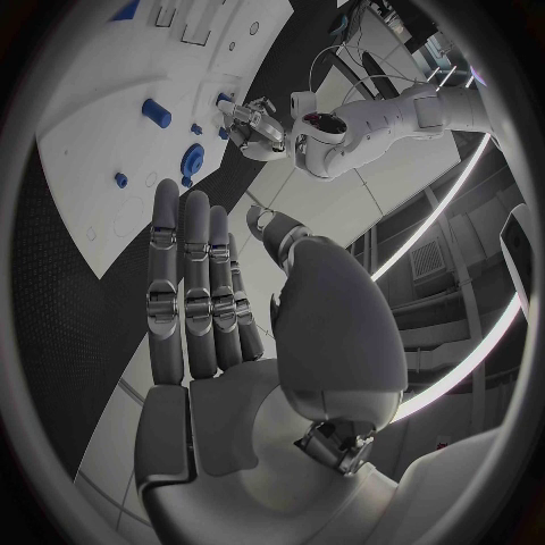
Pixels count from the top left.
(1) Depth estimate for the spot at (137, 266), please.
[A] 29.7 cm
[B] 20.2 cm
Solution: [A]
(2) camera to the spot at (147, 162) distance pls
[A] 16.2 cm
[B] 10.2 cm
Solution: [A]
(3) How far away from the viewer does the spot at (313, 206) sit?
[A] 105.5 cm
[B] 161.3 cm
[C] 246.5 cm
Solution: [B]
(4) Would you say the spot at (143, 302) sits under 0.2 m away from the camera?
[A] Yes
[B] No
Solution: [B]
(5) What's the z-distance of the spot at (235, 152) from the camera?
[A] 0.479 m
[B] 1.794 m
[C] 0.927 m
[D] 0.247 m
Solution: [A]
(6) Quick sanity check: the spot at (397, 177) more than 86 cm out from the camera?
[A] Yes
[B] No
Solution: [A]
